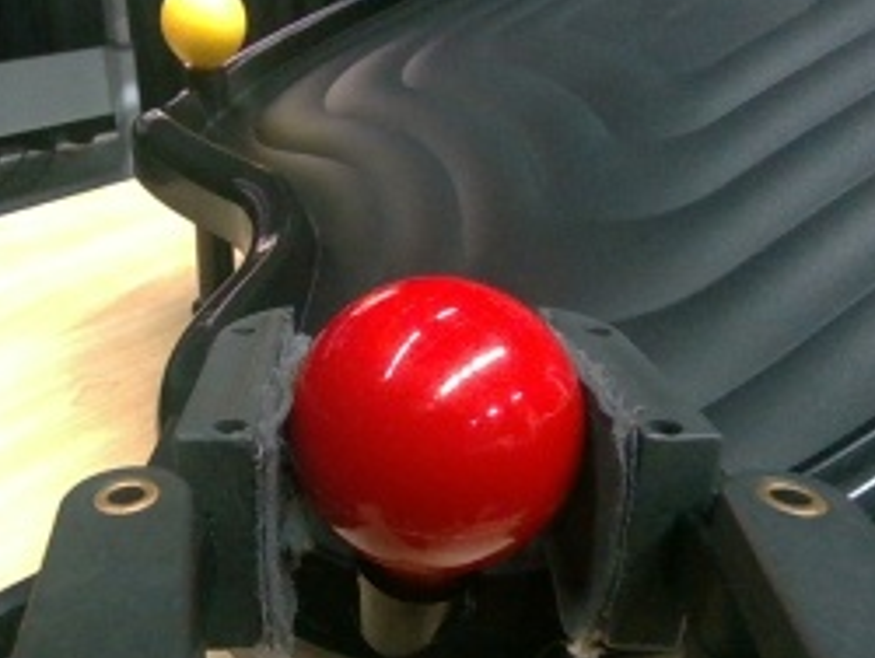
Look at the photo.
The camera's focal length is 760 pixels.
<question>How about the red ball near (439, 411), does it exceed 1 cm across? True or false?</question>
<answer>true</answer>
